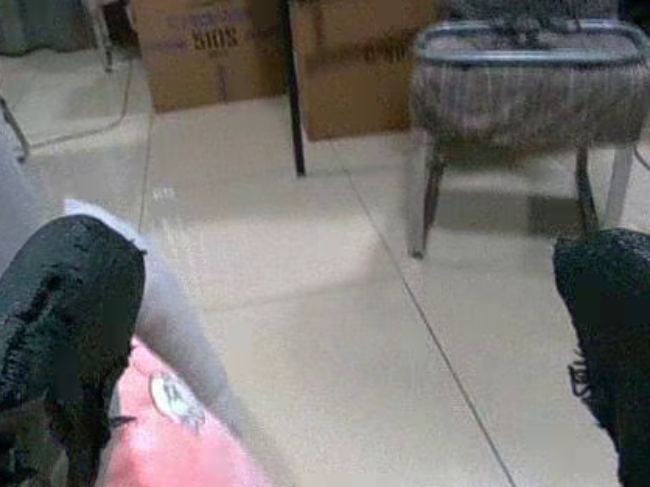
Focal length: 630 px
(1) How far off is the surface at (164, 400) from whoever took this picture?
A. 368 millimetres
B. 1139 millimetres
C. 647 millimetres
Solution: C
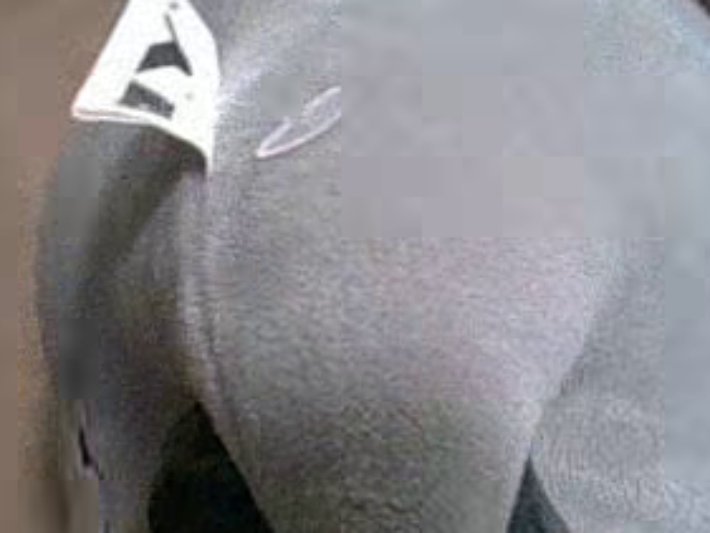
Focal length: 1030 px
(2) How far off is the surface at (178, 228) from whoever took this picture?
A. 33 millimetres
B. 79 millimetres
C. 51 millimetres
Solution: B
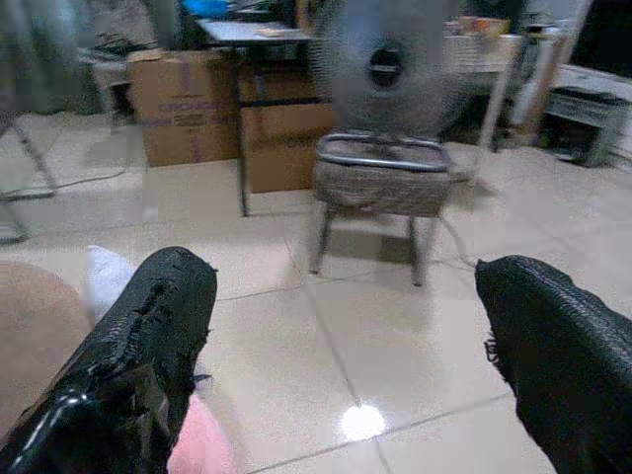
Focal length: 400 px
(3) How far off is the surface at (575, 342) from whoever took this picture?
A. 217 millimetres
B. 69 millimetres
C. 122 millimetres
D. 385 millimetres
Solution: B
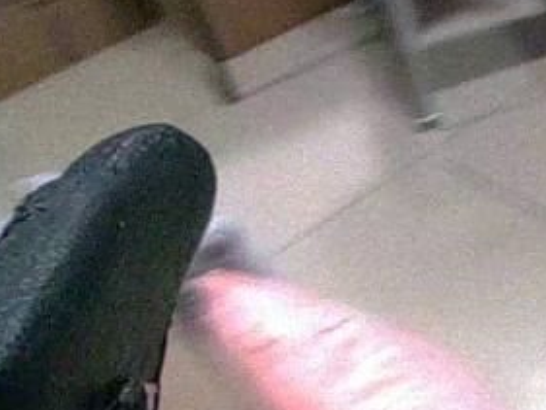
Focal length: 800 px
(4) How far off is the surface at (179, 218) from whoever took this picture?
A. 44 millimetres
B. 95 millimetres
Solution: B
